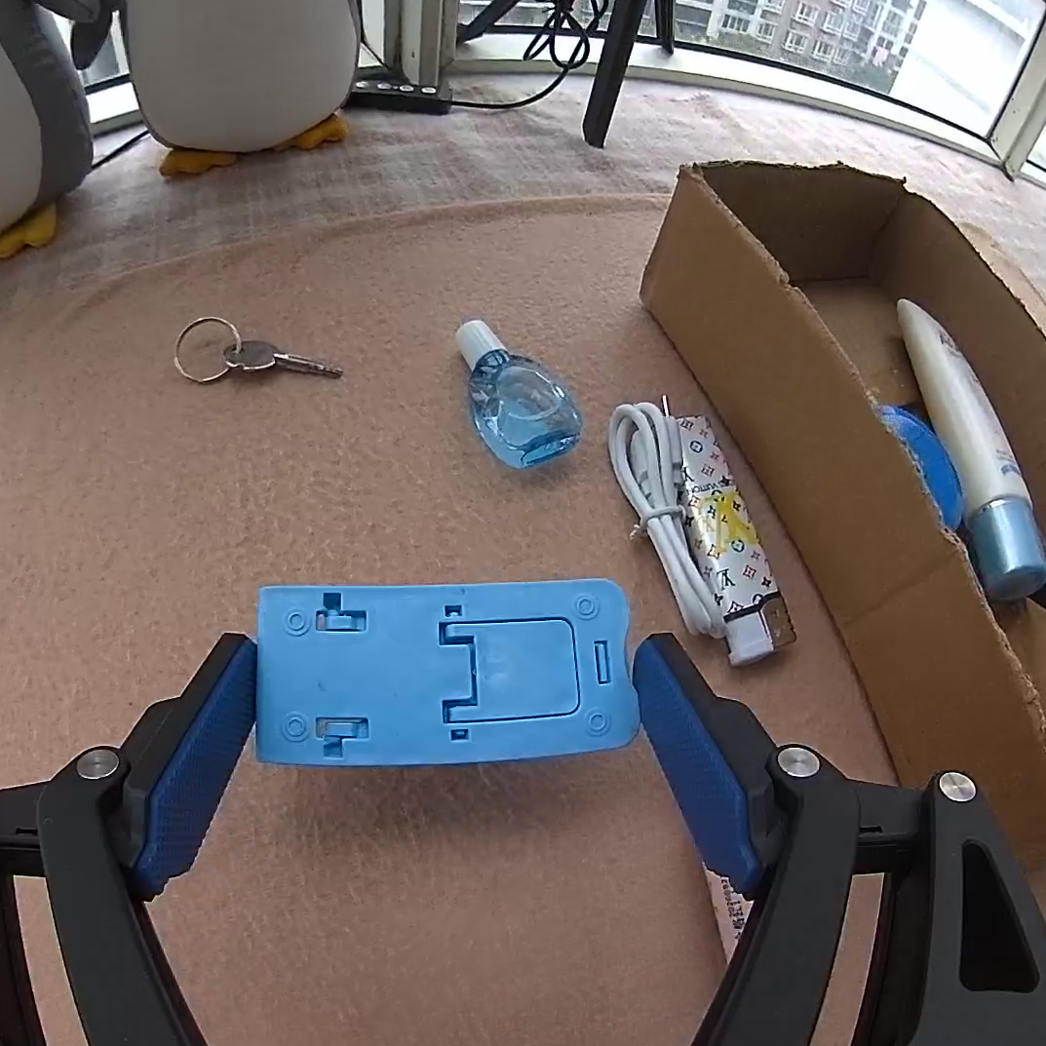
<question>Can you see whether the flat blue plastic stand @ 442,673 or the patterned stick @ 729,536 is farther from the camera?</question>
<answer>patterned stick</answer>
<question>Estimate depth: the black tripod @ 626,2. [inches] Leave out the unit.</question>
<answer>9.6</answer>
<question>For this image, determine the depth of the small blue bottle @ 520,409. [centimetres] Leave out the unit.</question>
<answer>17.3</answer>
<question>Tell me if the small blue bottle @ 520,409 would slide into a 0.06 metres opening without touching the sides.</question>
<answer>yes</answer>
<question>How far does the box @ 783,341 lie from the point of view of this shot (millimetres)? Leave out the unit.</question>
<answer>151</answer>
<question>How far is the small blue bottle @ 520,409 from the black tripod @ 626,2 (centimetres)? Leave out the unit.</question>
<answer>26.7</answer>
